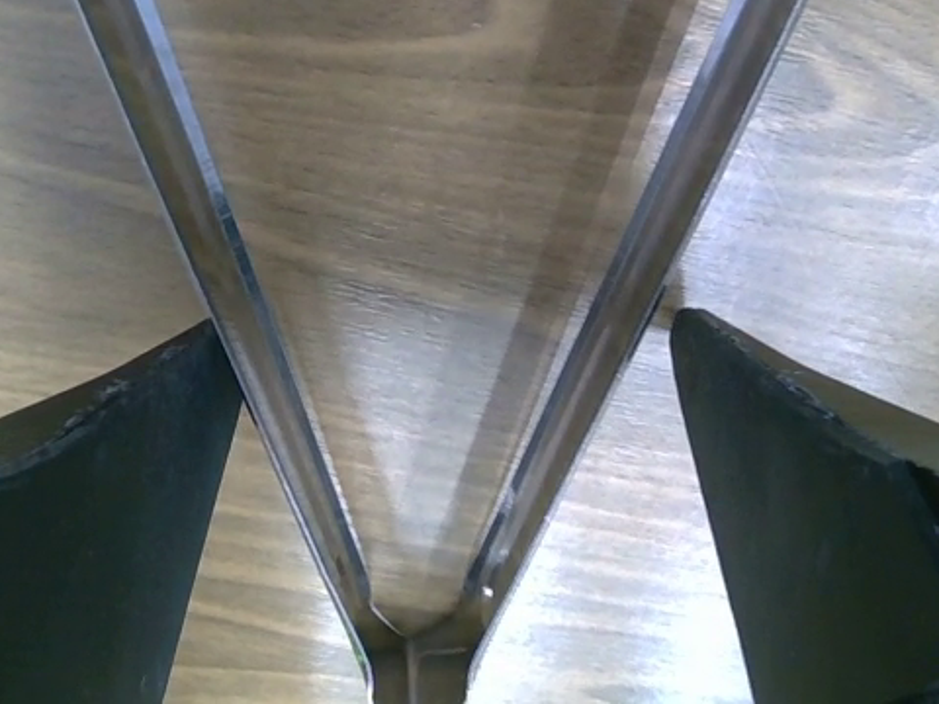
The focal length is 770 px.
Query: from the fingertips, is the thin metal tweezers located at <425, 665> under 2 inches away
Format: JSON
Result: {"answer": false}
